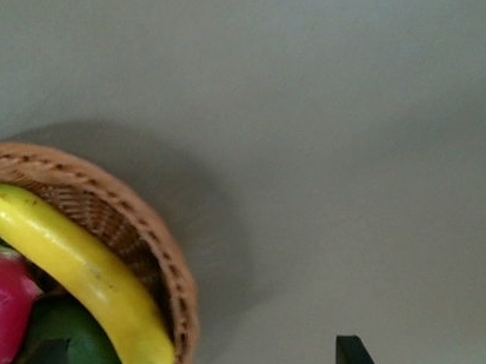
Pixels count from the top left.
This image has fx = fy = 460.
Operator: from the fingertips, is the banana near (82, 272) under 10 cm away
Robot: no
